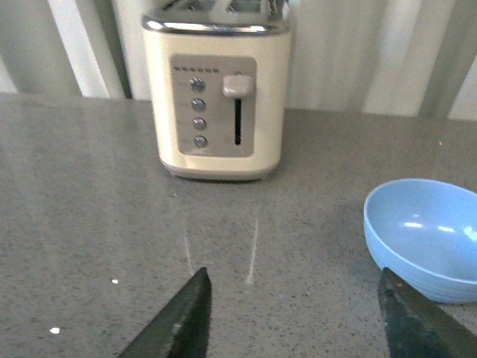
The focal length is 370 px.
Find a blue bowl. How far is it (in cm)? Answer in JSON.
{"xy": [450, 241], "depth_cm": 34.7}
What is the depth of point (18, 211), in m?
0.392
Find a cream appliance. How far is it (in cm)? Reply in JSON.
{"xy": [218, 45], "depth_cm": 34.3}
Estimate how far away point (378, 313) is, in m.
0.296
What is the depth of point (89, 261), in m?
0.334
